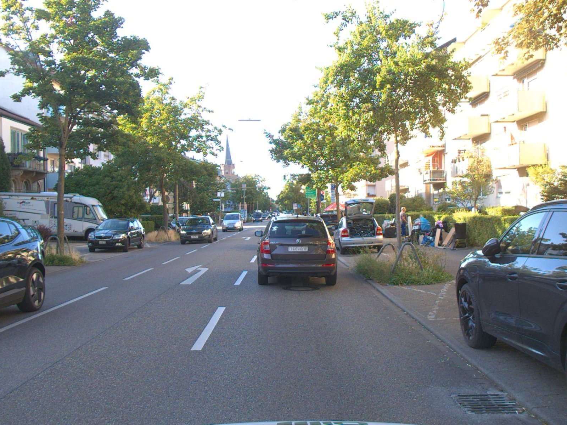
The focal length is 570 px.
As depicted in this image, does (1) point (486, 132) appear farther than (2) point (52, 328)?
Yes

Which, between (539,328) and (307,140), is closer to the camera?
(539,328)

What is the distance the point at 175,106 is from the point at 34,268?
27707 millimetres

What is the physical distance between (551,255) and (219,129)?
105 feet

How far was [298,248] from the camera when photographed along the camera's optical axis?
452 inches

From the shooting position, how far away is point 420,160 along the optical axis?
54.5 meters

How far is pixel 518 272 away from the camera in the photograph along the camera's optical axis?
5207mm

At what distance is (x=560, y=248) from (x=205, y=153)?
115ft

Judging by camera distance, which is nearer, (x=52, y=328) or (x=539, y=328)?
(x=539, y=328)

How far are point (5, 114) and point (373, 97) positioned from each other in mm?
33973

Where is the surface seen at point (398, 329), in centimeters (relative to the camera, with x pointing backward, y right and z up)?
(-782, 157, -153)

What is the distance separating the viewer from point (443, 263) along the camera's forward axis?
16236 millimetres

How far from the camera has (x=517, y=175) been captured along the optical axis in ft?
114

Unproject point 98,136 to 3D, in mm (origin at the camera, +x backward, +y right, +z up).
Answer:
(-21543, -6934, 2734)

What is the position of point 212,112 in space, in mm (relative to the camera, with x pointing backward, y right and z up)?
(-35343, -4351, 5883)

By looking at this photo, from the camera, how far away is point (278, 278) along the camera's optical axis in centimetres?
1178

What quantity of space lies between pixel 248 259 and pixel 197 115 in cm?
1555

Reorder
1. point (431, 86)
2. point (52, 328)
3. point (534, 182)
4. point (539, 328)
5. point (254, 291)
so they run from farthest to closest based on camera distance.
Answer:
point (534, 182) → point (431, 86) → point (254, 291) → point (52, 328) → point (539, 328)

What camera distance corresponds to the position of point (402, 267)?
13.3 m

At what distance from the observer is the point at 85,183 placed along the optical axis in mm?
40780

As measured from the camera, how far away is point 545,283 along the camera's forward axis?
15.2 ft

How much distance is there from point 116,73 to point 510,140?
23050mm

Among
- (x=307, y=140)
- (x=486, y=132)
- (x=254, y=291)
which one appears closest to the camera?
(x=254, y=291)
